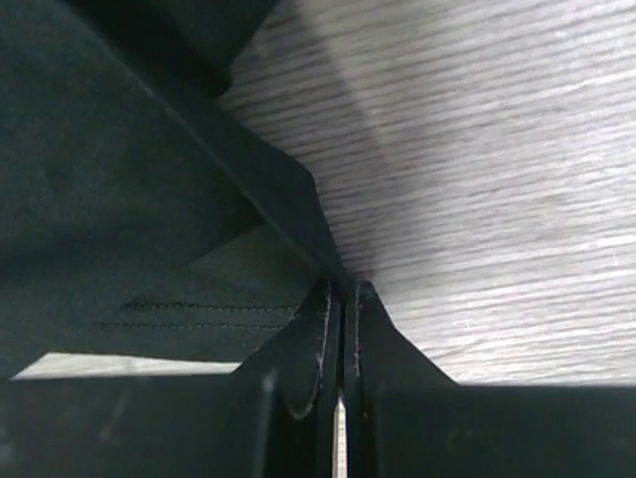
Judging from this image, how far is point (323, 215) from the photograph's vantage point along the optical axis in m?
0.14

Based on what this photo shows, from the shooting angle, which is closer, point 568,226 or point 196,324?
point 568,226

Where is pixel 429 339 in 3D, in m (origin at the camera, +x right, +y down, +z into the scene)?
(0.031, 0.027, 0.158)

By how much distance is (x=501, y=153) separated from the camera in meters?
0.12

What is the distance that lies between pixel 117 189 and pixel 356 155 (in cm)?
5.7

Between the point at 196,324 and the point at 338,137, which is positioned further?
the point at 196,324

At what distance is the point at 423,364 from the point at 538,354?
0.263 feet

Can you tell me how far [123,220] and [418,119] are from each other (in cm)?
7.5

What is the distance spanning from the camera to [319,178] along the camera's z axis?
135 mm

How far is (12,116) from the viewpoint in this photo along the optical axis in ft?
0.43

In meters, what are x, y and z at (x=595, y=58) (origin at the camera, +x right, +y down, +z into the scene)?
(0.054, -0.035, 0.108)

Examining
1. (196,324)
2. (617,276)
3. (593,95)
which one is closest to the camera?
(593,95)

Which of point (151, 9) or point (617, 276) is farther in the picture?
point (617, 276)

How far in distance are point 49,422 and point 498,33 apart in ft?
0.34

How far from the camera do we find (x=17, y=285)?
159 millimetres

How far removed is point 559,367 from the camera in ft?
0.51

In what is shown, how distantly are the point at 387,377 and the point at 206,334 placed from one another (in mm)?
95

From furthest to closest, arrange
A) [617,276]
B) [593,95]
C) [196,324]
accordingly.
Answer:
1. [196,324]
2. [617,276]
3. [593,95]

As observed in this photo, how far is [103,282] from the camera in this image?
6.11 inches

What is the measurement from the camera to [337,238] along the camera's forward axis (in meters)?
0.14

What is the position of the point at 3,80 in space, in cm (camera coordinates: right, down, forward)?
(-6.8, -3.4, 12.8)

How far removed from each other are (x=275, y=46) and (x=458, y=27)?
3.7 centimetres

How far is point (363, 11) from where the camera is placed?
111 millimetres
